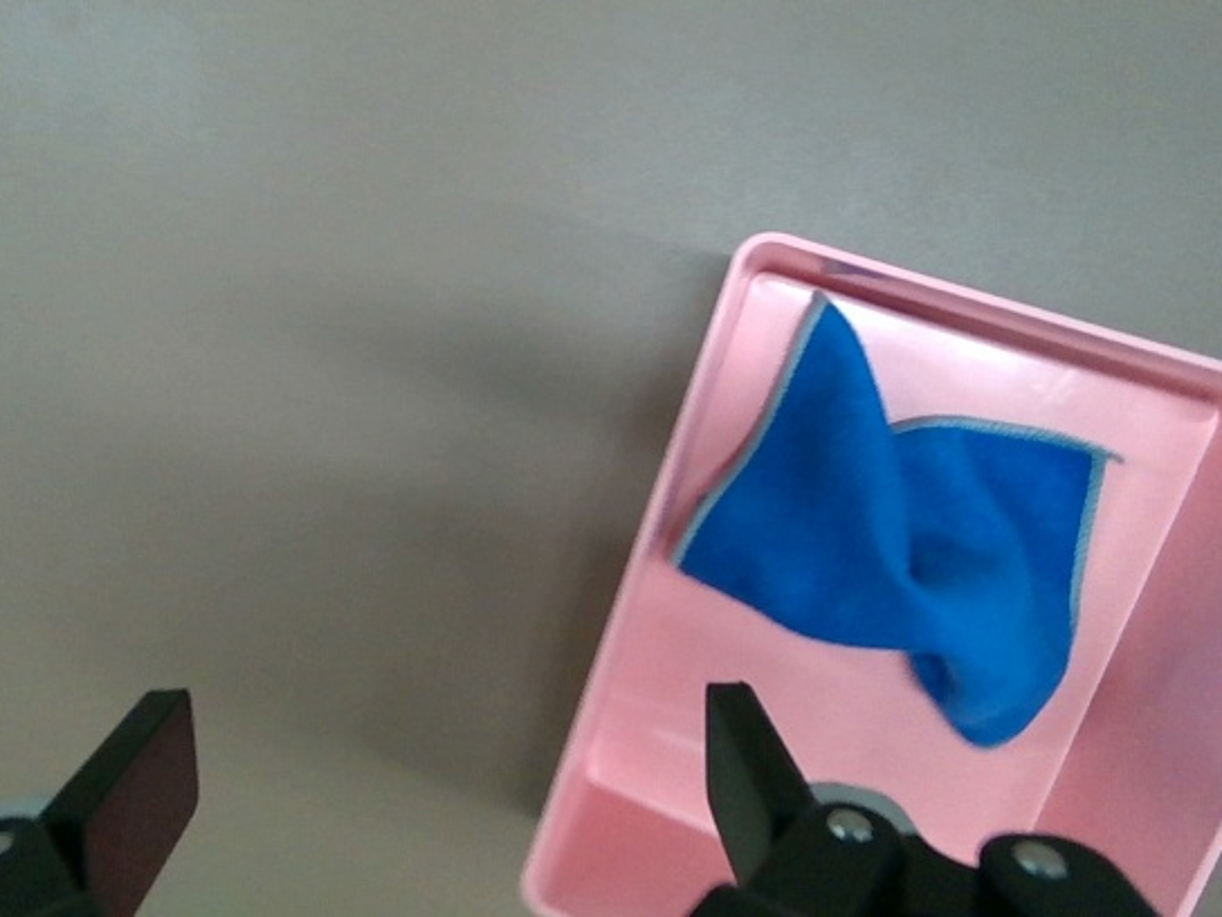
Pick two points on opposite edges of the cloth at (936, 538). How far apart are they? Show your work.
True size ≈ 17.0 cm
Edges: (759, 436), (1074, 618)
Size in pixels = √((1074 - 759)² + (618 - 436)²) = 364 px
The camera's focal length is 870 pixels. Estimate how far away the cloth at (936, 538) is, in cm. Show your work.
Depth = focal length · true size / size in pixels = 870 · 17.0 / 364 = 40.6 cm
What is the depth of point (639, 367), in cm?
46.2
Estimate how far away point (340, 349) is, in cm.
50.1
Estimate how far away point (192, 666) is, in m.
0.549
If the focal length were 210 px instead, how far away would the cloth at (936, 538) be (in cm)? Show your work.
Depth = focal length · true size / size in pixels = 210 · 17.0 / 364 = 9.8 cm
